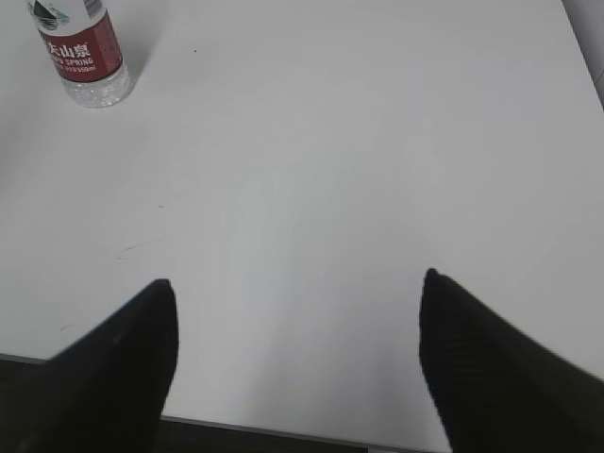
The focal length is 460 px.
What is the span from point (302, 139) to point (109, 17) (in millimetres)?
209

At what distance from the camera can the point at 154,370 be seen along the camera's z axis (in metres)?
0.103

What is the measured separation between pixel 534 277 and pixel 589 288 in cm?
4.3

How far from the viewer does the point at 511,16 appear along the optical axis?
0.592m

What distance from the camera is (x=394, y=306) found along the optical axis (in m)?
0.357

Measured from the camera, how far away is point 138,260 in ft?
1.220

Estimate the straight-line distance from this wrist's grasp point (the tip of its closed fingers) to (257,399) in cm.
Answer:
22.1

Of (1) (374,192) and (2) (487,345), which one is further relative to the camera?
(1) (374,192)

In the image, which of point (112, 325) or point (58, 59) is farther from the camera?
point (58, 59)

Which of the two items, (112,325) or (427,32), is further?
(427,32)

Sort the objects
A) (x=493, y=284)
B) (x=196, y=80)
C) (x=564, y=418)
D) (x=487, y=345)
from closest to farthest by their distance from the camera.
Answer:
(x=564, y=418) → (x=487, y=345) → (x=493, y=284) → (x=196, y=80)

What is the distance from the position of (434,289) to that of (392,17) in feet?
1.789

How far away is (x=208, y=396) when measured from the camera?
12.37 inches

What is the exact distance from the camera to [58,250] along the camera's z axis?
374mm

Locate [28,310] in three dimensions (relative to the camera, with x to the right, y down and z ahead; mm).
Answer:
(-203, 74, 345)

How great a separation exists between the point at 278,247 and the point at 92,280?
146 millimetres

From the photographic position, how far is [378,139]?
18.13 inches

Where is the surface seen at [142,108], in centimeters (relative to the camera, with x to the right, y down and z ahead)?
(-16.4, -10.3, 47.3)

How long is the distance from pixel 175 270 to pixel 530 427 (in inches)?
12.96

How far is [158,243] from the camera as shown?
0.382m

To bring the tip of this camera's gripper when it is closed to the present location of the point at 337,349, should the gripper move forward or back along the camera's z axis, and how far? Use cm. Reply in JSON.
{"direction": "forward", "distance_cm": 21.5}

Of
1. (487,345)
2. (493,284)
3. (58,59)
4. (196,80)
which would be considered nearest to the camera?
(487,345)

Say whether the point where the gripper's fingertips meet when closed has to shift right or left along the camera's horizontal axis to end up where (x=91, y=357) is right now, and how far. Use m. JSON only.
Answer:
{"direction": "left", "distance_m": 0.037}

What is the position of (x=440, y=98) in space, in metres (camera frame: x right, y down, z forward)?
(0.146, -0.119, 0.498)

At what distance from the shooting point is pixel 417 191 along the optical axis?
0.423 meters

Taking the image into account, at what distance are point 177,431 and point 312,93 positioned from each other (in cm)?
34.3

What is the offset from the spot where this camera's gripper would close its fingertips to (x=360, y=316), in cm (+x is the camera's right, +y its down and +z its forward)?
(4.3, 5.6, 23.0)
